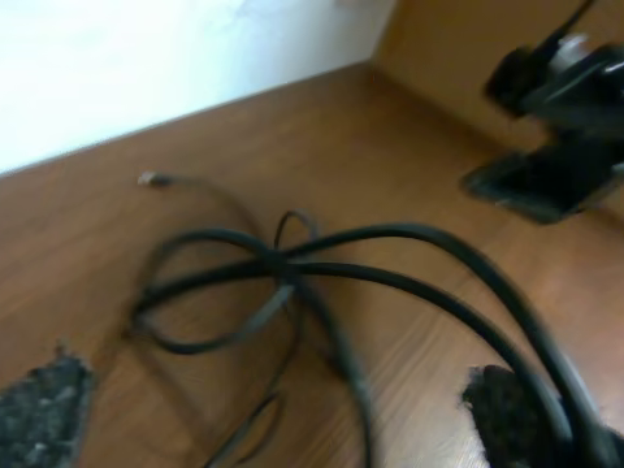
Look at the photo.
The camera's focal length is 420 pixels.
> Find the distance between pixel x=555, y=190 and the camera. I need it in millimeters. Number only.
323
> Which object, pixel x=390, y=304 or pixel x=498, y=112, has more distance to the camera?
pixel x=498, y=112
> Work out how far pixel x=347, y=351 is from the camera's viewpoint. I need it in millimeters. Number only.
393
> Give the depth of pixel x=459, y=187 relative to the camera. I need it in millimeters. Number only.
673
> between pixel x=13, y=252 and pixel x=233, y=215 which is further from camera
pixel x=233, y=215
